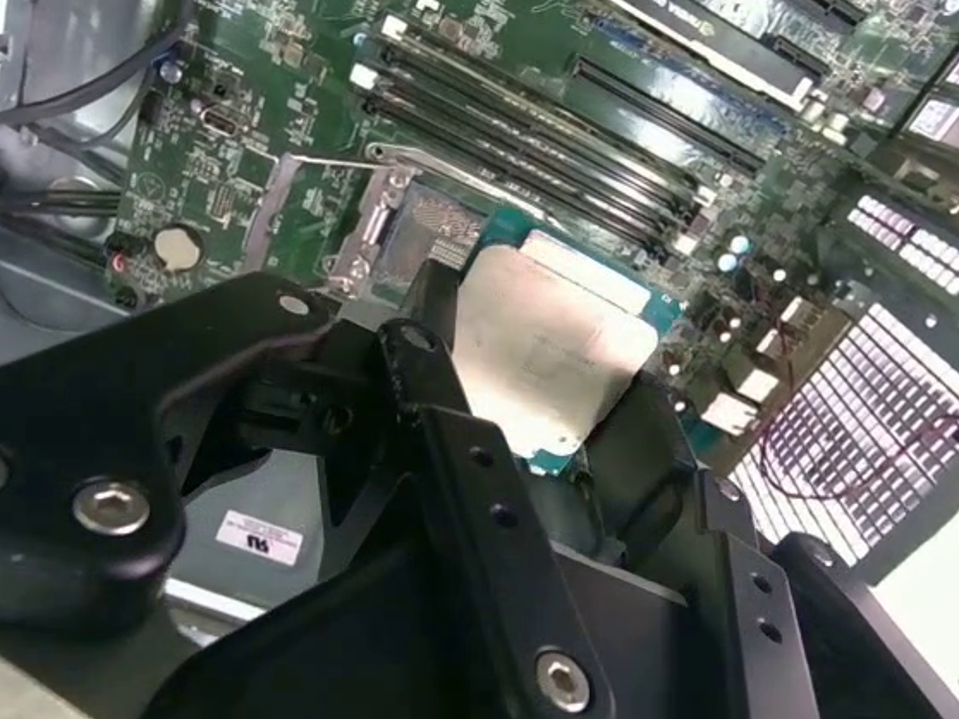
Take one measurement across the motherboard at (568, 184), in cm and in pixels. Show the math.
True span ≈ 31.8 cm
Edges: (128, 184), (844, 184)
Span in the image = 844 − 128 = 716 px
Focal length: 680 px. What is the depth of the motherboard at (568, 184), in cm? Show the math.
Depth = focal length × true span ÷ span in the image = 680 × 31.8 ÷ 716 = 30.2 cm
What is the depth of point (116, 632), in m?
0.061
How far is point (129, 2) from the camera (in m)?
0.276
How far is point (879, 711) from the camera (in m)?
0.094
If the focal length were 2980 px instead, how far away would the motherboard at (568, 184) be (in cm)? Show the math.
Depth = focal length × true span ÷ span in the image = 2980 × 31.8 ÷ 716 = 132.4 cm
